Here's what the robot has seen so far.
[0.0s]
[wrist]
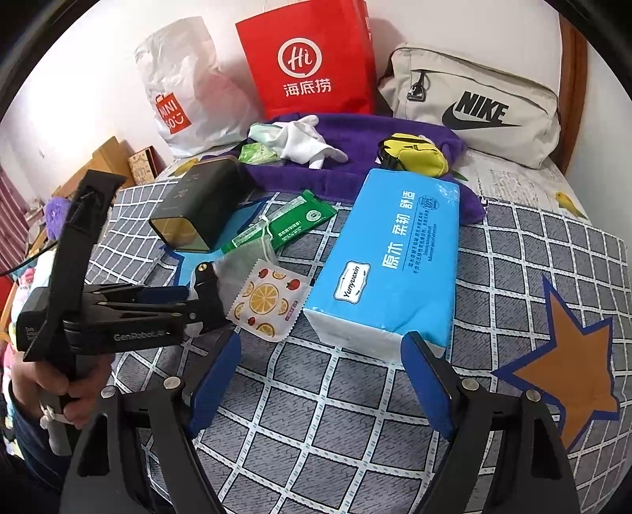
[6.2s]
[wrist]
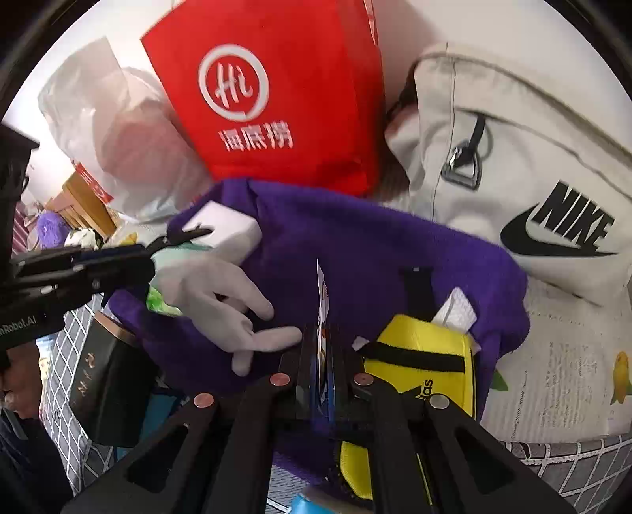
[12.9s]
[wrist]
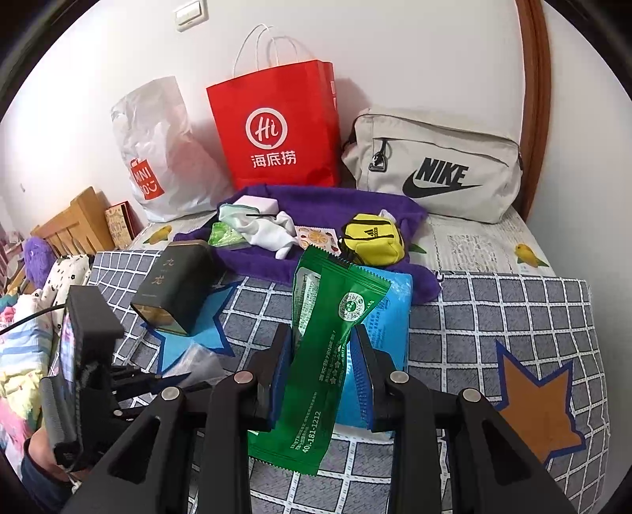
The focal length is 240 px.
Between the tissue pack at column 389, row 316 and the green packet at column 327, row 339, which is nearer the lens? the green packet
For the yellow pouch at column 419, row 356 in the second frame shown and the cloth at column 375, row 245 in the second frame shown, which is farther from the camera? the cloth
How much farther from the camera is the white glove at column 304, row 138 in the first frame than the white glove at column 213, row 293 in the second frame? 13.1 centimetres
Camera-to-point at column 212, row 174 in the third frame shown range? 46.6 centimetres
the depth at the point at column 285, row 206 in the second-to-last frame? 25.4 centimetres
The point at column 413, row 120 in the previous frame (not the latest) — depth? 18.4 centimetres
